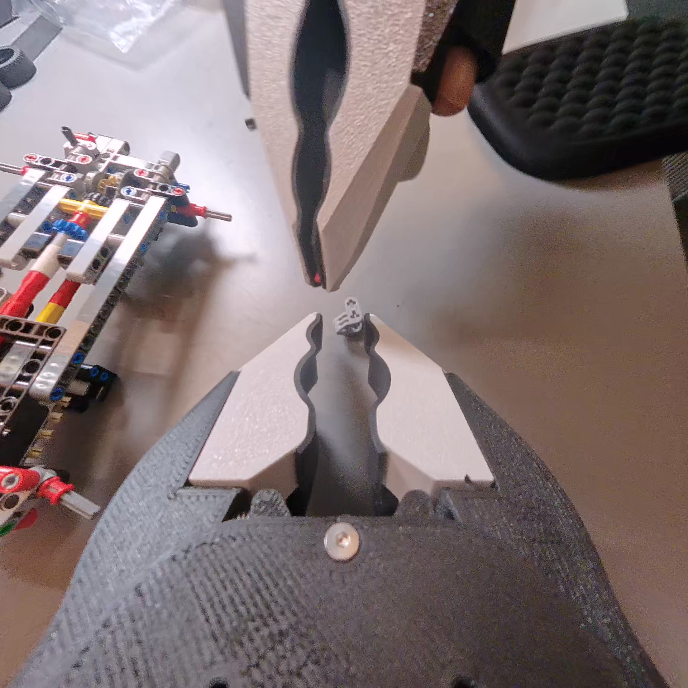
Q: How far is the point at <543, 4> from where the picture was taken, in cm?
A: I'd say 27.2 cm.
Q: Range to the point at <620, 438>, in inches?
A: Somewhere near 5.4 in.
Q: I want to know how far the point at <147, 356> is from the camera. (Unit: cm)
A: Close to 16.9 cm.
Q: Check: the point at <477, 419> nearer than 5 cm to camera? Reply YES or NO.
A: NO
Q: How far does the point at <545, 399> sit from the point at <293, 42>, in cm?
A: Approximately 17.7 cm.
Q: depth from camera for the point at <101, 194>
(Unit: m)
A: It's about 0.161 m away.
